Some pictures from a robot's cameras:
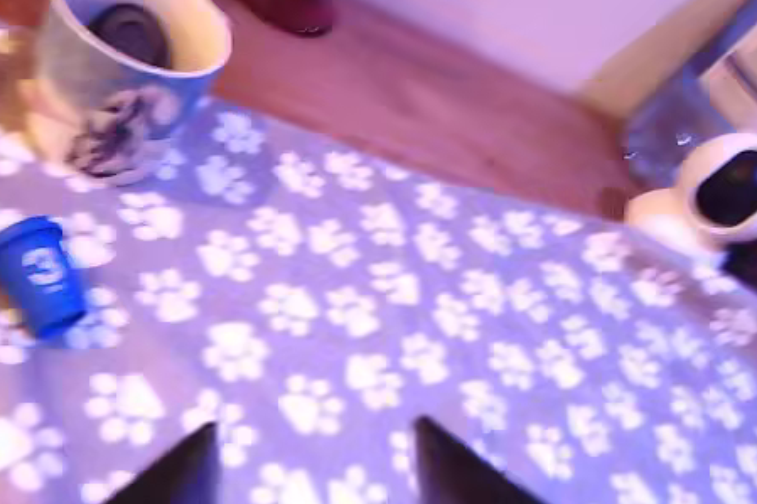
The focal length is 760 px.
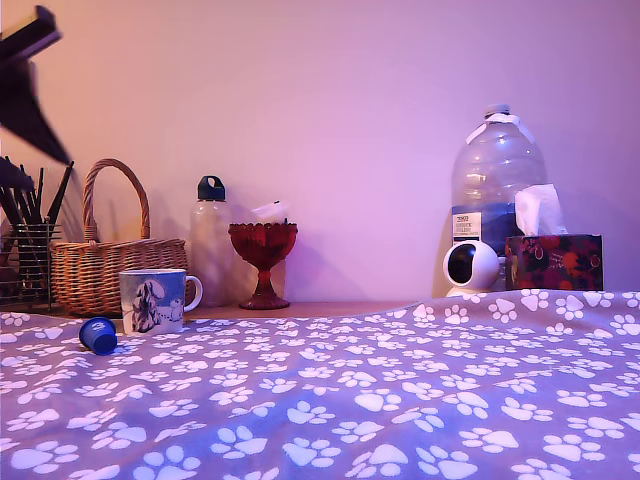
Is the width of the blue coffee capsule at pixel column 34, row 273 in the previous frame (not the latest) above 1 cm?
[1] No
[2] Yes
[2] Yes
